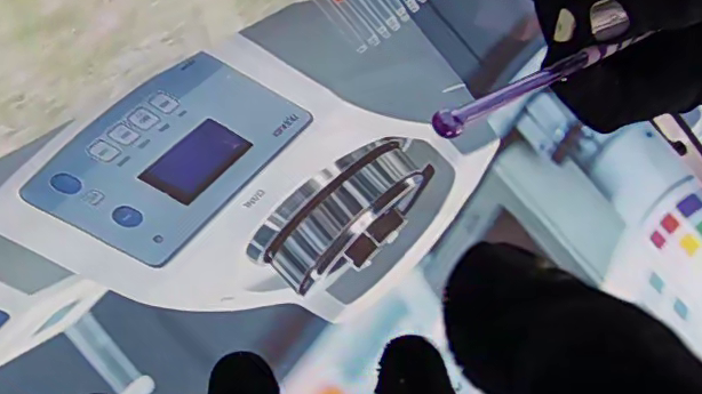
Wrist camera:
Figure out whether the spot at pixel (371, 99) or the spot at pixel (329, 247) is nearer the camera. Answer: spot at pixel (329, 247)
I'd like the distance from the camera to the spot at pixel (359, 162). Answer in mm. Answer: 860
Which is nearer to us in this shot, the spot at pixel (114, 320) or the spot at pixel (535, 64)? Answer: spot at pixel (114, 320)
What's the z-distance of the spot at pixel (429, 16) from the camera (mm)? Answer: 1114
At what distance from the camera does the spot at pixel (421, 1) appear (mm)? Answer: 1117
